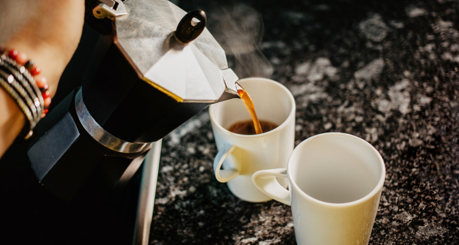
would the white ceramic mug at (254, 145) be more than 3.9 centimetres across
Yes
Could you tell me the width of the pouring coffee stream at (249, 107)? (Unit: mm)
roughly 7 millimetres
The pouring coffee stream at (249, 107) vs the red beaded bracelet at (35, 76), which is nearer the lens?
Going with the red beaded bracelet.
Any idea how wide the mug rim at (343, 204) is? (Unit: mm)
Roughly 78 millimetres.
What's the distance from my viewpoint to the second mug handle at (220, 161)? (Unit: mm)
Estimated at 505 millimetres.
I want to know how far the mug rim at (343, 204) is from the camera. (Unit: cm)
The camera is 43.0 centimetres from the mug rim at (343, 204).
